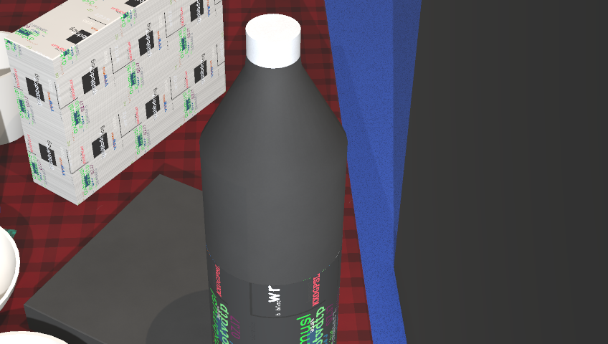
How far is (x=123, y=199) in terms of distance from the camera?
909mm

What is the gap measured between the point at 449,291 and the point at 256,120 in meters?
0.713

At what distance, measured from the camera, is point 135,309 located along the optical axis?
772mm

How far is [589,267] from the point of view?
71.8 cm

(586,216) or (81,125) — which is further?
(81,125)

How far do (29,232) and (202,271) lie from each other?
0.570 ft

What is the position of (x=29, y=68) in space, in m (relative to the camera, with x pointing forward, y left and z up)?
(0.826, 0.222, 0.084)

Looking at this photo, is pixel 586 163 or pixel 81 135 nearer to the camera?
pixel 586 163

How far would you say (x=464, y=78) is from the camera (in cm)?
111.4

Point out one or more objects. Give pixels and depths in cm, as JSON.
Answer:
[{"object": "bottle", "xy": [273, 198], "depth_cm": 57.5}]

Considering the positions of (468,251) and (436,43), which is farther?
(436,43)

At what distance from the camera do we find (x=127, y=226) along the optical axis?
841 mm

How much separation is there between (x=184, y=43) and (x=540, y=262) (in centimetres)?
37.5

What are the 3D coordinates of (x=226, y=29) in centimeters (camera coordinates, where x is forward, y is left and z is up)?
(112.4, 8.6, 15.7)

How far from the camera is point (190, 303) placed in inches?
30.60

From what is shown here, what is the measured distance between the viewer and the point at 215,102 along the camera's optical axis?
3.353 feet

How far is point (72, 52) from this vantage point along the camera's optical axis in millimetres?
817

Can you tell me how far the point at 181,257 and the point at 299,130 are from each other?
280 millimetres
